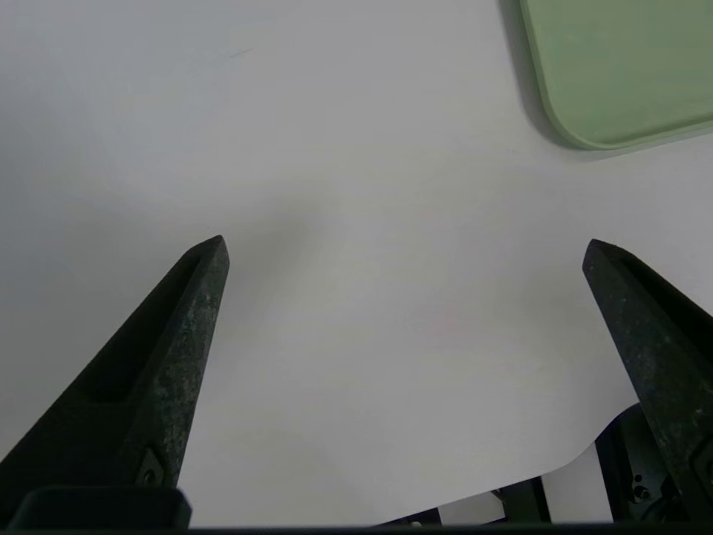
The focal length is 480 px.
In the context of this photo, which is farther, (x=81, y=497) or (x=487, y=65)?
(x=487, y=65)

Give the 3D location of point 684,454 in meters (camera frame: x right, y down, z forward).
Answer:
(0.057, 0.033, 0.081)

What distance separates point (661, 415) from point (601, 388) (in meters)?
0.194

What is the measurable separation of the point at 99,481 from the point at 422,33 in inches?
9.97

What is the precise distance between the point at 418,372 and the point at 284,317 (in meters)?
0.077

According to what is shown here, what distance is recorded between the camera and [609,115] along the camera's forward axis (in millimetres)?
257

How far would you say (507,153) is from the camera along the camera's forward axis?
0.256 meters

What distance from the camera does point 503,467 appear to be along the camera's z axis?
0.259m

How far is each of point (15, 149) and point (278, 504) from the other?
226mm

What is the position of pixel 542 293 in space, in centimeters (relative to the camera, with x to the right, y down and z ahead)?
(10.2, 1.4, 25.8)

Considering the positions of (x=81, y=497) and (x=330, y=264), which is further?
(x=330, y=264)

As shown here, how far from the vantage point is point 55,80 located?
0.802ft

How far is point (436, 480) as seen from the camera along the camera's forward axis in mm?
257

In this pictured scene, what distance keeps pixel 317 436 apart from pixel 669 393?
197mm

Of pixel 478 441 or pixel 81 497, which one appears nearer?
pixel 81 497

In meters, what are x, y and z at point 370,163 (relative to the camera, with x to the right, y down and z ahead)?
(0.008, -0.055, 0.253)

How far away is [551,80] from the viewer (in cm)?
25.4

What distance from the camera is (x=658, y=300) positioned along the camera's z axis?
0.307ft

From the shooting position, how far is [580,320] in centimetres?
26.0

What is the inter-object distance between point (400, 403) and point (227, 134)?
6.60 inches

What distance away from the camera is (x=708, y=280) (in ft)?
0.863
